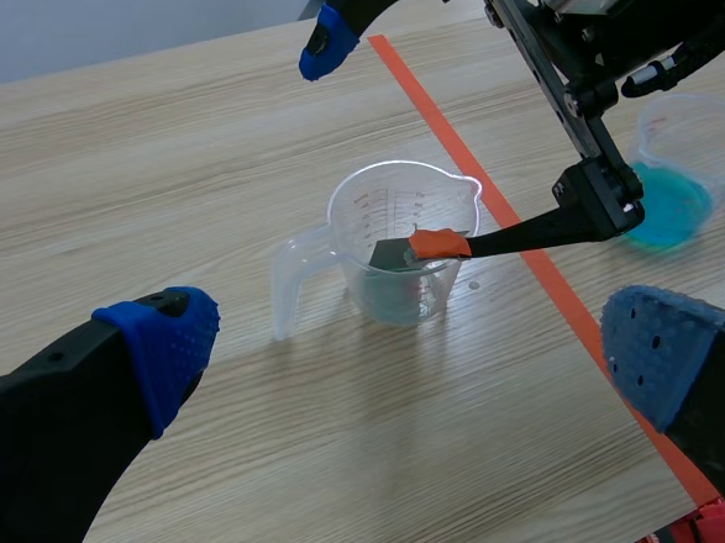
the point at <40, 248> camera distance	39.5 cm
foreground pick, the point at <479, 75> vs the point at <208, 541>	The point at <208, 541>
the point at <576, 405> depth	31.7 cm
